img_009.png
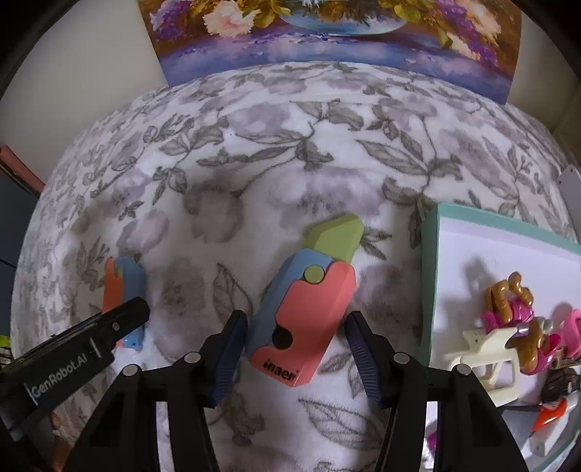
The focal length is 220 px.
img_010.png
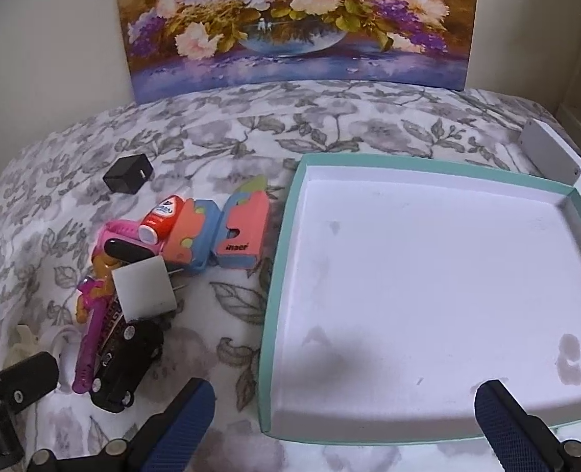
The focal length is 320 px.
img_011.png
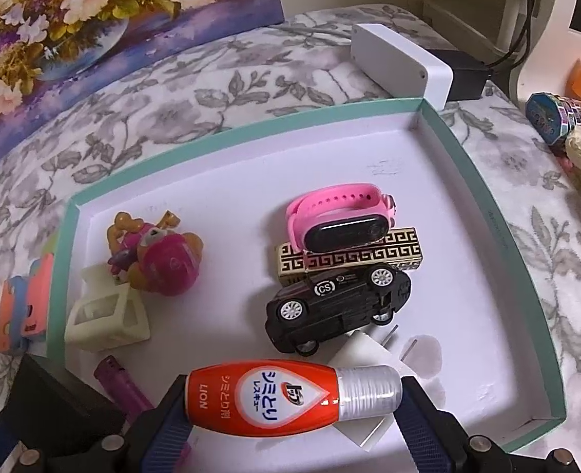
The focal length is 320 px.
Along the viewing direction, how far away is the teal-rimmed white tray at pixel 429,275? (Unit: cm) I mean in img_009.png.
10.3 centimetres
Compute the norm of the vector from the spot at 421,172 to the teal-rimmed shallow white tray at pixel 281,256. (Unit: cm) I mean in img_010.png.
15.9 centimetres
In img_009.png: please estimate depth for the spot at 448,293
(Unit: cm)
11.6 centimetres
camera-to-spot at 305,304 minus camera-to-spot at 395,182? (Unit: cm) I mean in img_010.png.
-6.9 centimetres
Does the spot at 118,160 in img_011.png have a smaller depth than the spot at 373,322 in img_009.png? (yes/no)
no
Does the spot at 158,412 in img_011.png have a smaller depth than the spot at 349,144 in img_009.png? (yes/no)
yes
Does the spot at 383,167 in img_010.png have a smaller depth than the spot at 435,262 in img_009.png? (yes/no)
no
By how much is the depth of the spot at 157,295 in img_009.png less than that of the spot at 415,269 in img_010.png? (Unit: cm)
7.9 centimetres
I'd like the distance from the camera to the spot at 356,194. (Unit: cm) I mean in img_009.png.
14.6 centimetres
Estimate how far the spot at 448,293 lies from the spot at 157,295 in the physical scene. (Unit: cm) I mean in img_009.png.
20.2 centimetres
